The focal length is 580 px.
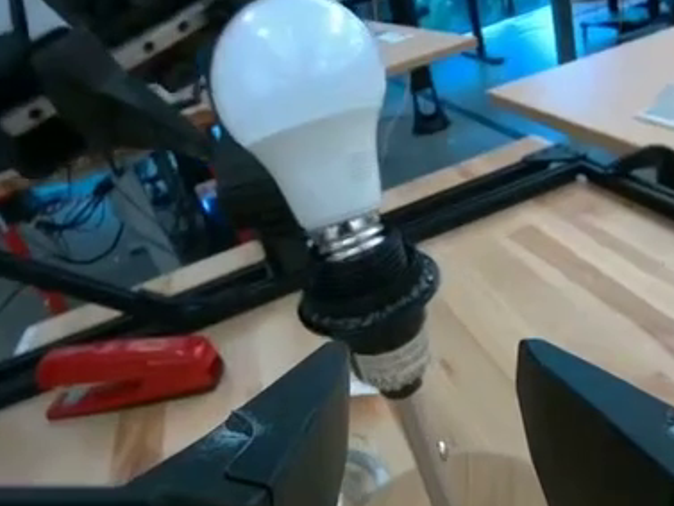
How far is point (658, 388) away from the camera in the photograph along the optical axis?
1.248ft

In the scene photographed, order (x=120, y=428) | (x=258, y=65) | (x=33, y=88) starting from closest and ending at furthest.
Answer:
1. (x=258, y=65)
2. (x=33, y=88)
3. (x=120, y=428)

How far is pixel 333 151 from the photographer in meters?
0.186

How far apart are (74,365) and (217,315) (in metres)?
0.149

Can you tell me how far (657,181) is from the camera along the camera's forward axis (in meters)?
0.622

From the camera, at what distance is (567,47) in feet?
11.056

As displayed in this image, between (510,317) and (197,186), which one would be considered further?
(197,186)

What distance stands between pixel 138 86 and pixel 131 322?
0.455 metres

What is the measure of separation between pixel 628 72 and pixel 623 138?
0.298 m

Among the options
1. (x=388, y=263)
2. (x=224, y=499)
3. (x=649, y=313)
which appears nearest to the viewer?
(x=224, y=499)

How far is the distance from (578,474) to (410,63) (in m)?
1.684

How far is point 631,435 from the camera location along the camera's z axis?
6.7 cm

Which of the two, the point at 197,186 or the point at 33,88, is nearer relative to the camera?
the point at 33,88

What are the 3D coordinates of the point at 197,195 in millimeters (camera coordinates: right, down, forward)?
(-544, -226, 2391)

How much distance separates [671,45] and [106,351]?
1067mm

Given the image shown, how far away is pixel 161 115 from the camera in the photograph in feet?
0.849

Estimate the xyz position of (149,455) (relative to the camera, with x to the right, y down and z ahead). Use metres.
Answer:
(-0.155, 0.168, 0.499)

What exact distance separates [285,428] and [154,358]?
0.508m

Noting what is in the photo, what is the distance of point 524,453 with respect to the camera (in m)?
0.372

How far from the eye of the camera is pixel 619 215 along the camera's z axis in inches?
23.23

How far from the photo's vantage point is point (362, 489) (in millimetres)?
377

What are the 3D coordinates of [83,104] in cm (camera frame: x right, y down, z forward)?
(-11.2, -6.6, 27.4)
